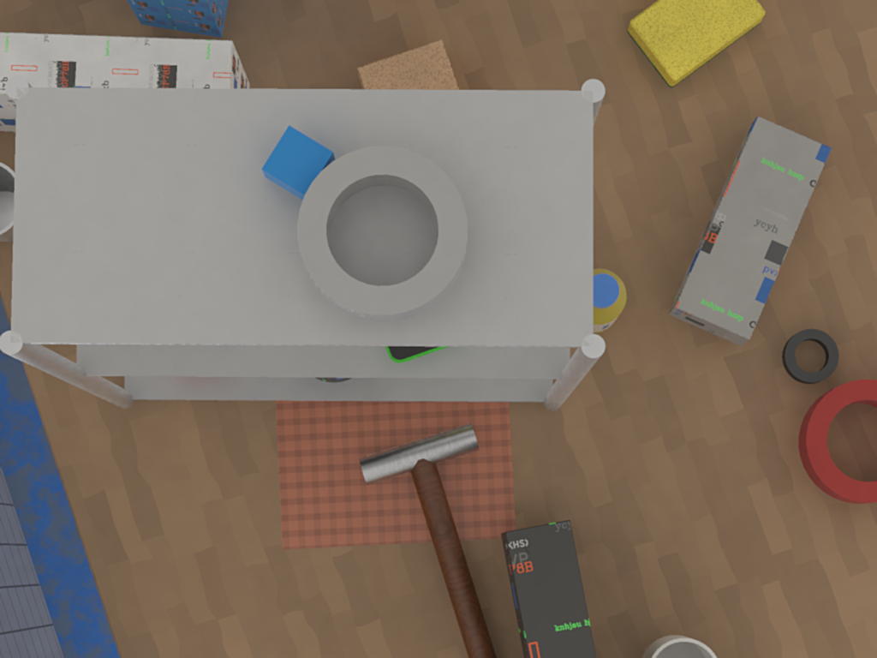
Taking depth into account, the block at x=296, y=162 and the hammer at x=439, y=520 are 0.7m apart.
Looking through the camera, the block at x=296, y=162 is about 1.6m away.
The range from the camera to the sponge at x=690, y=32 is 2.2m.
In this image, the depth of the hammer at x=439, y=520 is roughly 2.2m.
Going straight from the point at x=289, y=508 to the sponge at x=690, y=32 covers 0.6m.
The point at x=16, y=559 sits 2.9m from the camera.
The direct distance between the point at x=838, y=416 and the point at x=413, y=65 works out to 0.5m.
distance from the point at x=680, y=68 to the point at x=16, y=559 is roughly 1.1m
